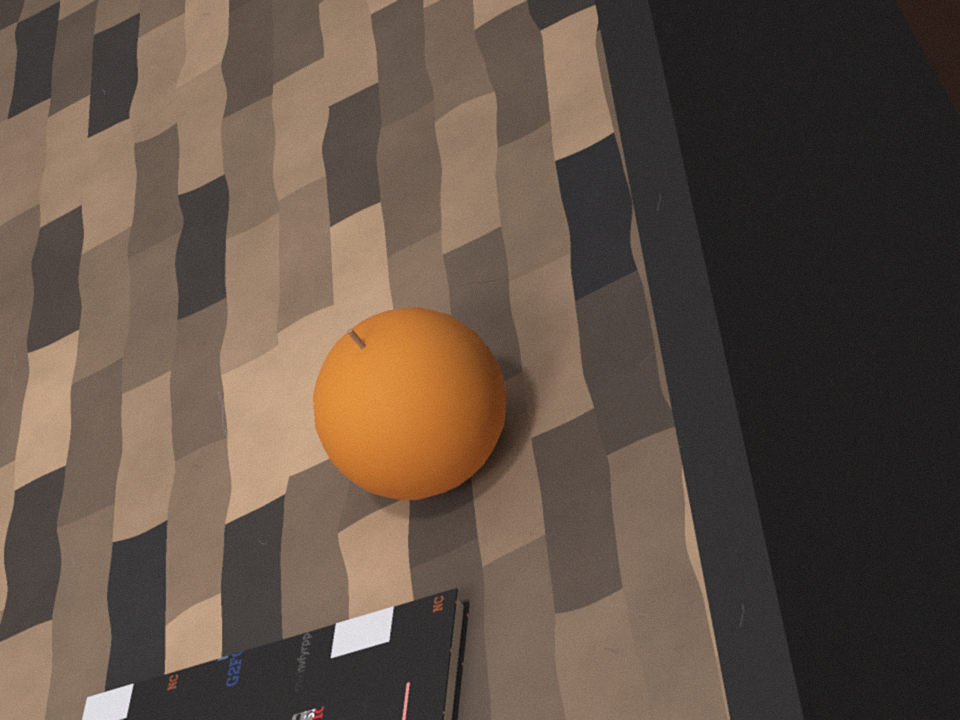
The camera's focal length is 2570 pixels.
From where the camera stands, is the spot at (455, 569) or the spot at (475, 102) closer? spot at (455, 569)
Looking at this photo, what's the depth of the spot at (381, 291)? (Unit: inches) Number only. 46.0
What's the distance to the spot at (439, 490) from the camera position? (Unit: inches) Number only. 40.6
Please determine how far apart the spot at (411, 359) and the spot at (455, 569) are. (Unit: inches) Number only. 3.4
